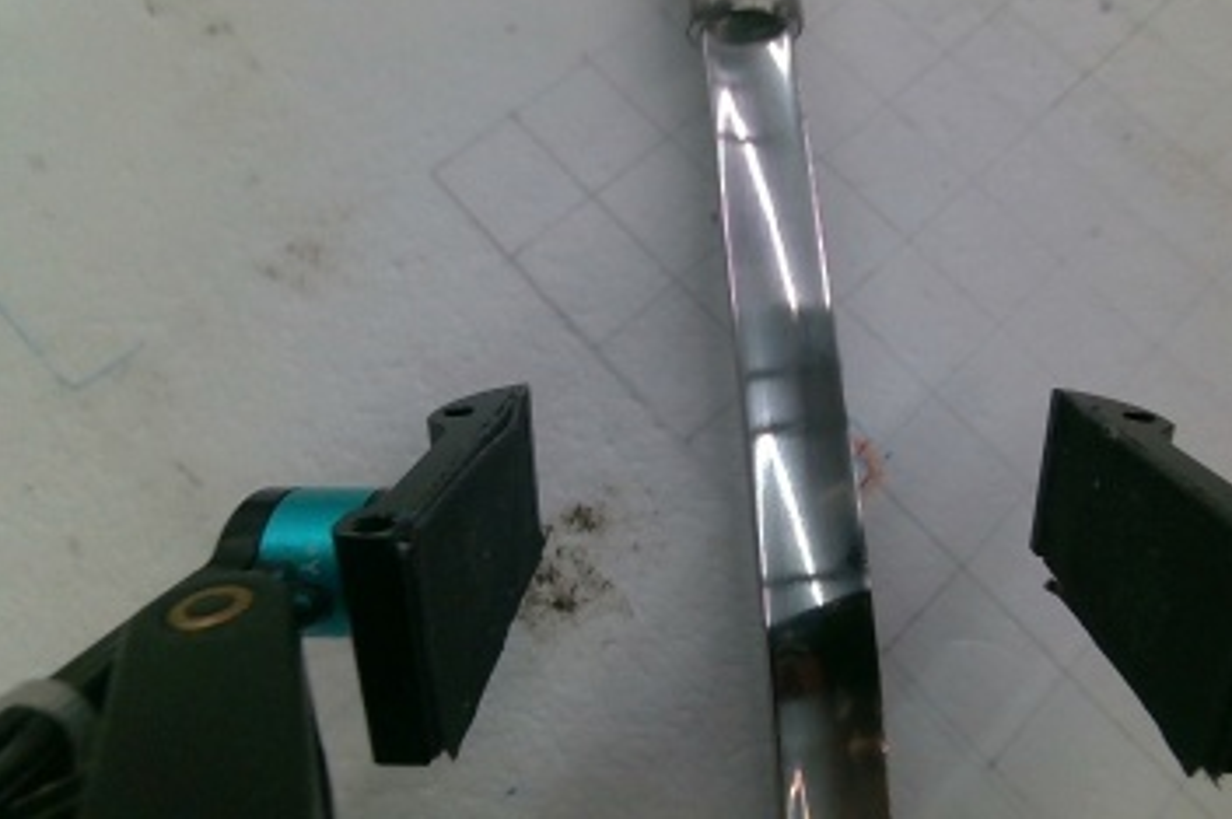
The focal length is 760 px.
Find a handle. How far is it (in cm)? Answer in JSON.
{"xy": [778, 383], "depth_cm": 12.9}
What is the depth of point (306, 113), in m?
0.146
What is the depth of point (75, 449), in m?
0.125
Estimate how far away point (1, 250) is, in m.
0.134
